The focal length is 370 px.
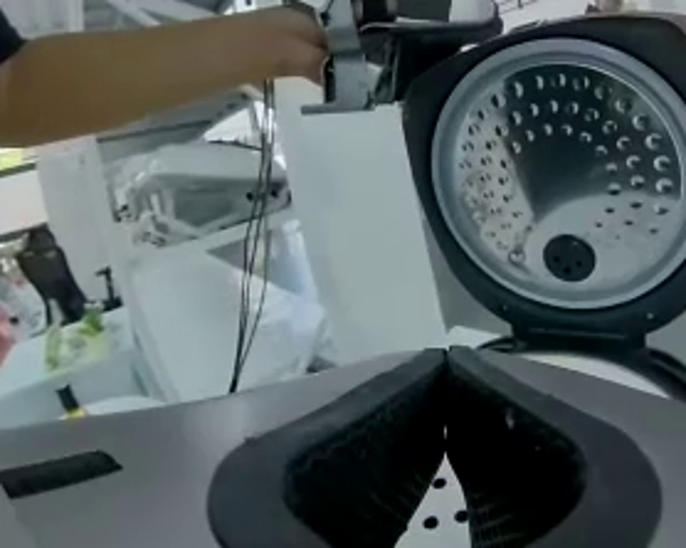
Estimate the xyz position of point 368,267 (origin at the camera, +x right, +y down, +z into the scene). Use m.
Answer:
(0.064, -0.014, 0.954)

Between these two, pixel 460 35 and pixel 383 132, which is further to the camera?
pixel 383 132

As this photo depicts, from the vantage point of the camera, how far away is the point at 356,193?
2.929ft

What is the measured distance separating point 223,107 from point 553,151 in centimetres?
146.8

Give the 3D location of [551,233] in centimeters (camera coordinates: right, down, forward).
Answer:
(17.3, -2.8, 28.0)

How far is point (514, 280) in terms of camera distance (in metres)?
0.325

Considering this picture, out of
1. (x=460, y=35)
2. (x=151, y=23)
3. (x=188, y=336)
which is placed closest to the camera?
(x=460, y=35)

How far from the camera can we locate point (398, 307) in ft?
3.331

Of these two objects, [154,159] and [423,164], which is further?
[154,159]

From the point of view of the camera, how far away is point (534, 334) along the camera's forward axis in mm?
330

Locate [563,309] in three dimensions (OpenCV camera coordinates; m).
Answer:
(0.192, 0.041, 0.300)

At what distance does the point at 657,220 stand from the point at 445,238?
0.193 metres

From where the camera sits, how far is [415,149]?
320 mm

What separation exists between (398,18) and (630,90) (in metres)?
0.185

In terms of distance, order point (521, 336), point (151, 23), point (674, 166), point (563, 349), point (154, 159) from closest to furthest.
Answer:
1. point (674, 166)
2. point (563, 349)
3. point (521, 336)
4. point (151, 23)
5. point (154, 159)

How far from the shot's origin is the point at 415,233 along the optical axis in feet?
3.224

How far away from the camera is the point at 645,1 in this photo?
321.5 cm

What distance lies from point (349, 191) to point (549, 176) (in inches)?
25.84

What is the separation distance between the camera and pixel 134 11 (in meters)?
0.719

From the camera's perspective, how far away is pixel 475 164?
0.297 metres

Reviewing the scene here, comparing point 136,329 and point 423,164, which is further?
point 136,329

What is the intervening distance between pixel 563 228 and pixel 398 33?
0.704 ft

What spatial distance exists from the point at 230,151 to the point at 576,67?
3.108 ft
